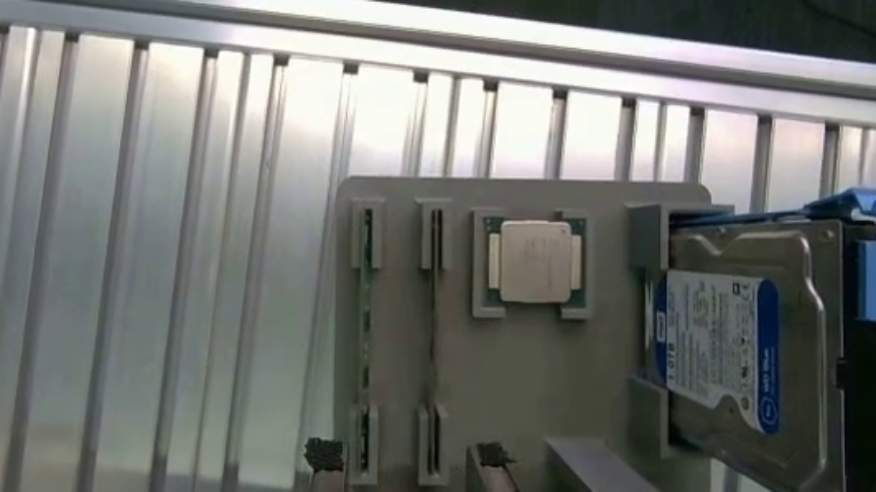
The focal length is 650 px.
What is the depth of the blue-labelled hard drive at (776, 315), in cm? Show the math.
Physical size ≈ 10.4 cm
Opposite edges: (776, 213), (776, 491)
Apparent size = 491 - 213 = 278 px
Depth = focal length · physical size / apparent size = 650 · 10.4 / 278 = 24.3 cm
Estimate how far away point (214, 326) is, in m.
0.357
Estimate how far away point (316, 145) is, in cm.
36.3
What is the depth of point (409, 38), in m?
0.370
